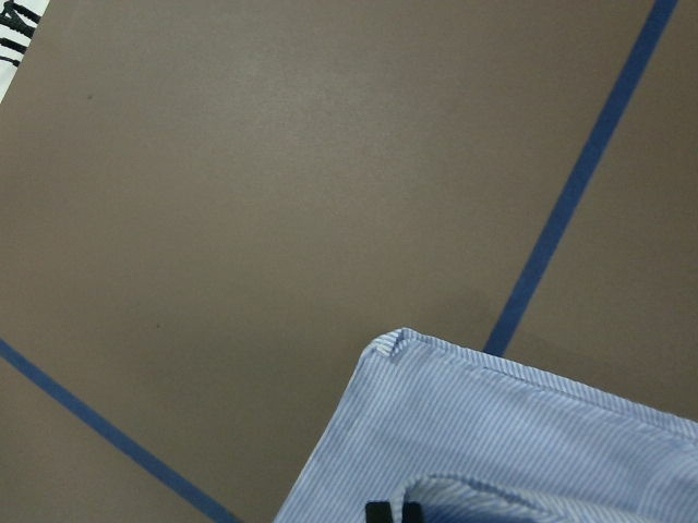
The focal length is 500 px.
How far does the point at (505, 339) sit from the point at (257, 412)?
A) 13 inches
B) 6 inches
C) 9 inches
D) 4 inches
B)
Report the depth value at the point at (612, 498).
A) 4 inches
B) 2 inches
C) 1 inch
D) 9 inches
D)
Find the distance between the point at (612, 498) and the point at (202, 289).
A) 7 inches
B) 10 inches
B)
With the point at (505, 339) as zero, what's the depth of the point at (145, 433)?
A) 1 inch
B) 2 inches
B)
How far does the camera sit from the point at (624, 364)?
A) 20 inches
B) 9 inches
B)
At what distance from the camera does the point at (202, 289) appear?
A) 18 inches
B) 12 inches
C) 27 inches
B)
